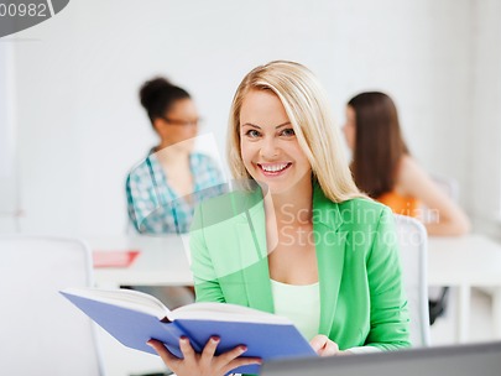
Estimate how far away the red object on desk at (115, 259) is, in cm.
265.2
